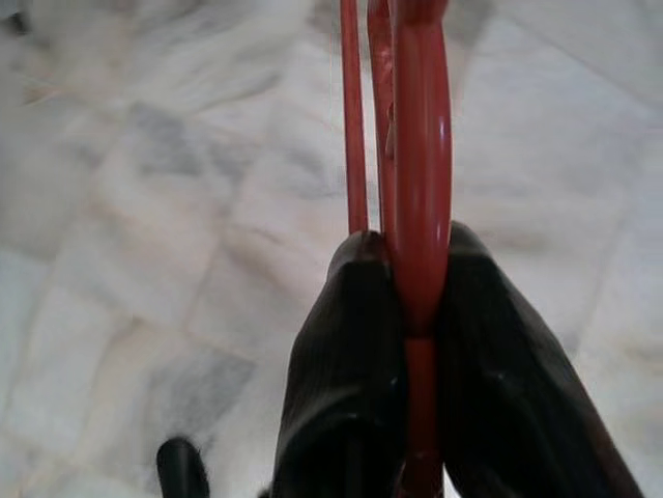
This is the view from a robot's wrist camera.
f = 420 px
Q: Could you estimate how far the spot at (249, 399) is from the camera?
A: Approx. 67.2 centimetres
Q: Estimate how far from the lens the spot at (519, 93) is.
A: Approx. 78.0 centimetres
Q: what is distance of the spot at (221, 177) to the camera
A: Approx. 75.6 centimetres
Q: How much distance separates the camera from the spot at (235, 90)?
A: Approx. 79.2 centimetres
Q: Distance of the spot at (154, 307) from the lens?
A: Approx. 71.2 centimetres
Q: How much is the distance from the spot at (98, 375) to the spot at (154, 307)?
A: Approx. 14.0 centimetres
